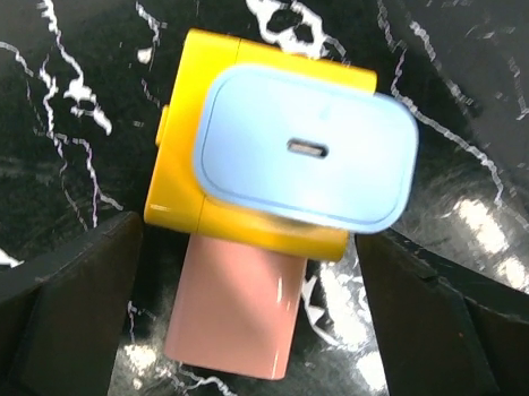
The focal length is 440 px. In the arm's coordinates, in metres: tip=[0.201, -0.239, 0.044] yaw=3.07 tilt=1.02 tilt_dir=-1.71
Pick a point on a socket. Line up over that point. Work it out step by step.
Socket: at (182, 141)
Going straight down, the gripper lands at: (248, 231)
Offset right in the picture ≈ -0.022 m
Offset up in the picture ≈ 0.024 m
Picture right, in the arm's axes = (cos(yaw), sin(yaw)) = (cos(3.07), sin(3.07)) = (-0.997, 0.072)
Picture up, in the arm's axes = (-sin(yaw), cos(yaw)) = (-0.072, -0.997)
Move = offset right · picture right + offset up · picture up = -0.022 · (-0.997, 0.072) + 0.024 · (-0.072, -0.997) = (0.020, -0.026) m
Target = tip + move = (0.201, -0.239) + (0.020, -0.026) = (0.221, -0.265) m
Distance to move = √(0.020² + (-0.026)²) = 0.033 m
Lined up before moving (within 0.02 m)? 0.033 ≥ 0.02, so no
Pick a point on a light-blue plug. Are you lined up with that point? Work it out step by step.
Light-blue plug: at (306, 149)
Going straight down, the gripper lands at: (248, 231)
Offset right in the picture ≈ 0.004 m
Offset up in the picture ≈ 0.013 m
Picture right, in the arm's axes = (cos(yaw), sin(yaw)) = (cos(3.07), sin(3.07)) = (-0.997, 0.072)
Picture up, in the arm's axes = (-sin(yaw), cos(yaw)) = (-0.072, -0.997)
Move = offset right · picture right + offset up · picture up = 0.004 · (-0.997, 0.072) + 0.013 · (-0.072, -0.997) = (-0.005, -0.013) m
Target = tip + move = (0.201, -0.239) + (-0.005, -0.013) = (0.196, -0.252) m
Distance to move = √((-0.005)² + (-0.013)²) = 0.014 m
Lined up (within 0.02 m)? 0.014 < 0.02, so yes
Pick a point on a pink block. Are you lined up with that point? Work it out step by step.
Pink block: at (236, 311)
Going straight down, the gripper lands at: (248, 231)
Offset right in the picture ≈ -0.004 m
Offset up in the picture ≈ -0.026 m
Picture right, in the arm's axes = (cos(yaw), sin(yaw)) = (cos(3.07), sin(3.07)) = (-0.997, 0.072)
Picture up, in the arm's axes = (-sin(yaw), cos(yaw)) = (-0.072, -0.997)
Move = offset right · picture right + offset up · picture up = -0.004 · (-0.997, 0.072) + (-0.026) · (-0.072, -0.997) = (0.006, 0.026) m
Target = tip + move = (0.201, -0.239) + (0.006, 0.026) = (0.207, -0.213) m
Distance to move = √(0.006² + 0.026²) = 0.027 m
Lined up (within 0.02 m)? 0.027 ≥ 0.02, so no
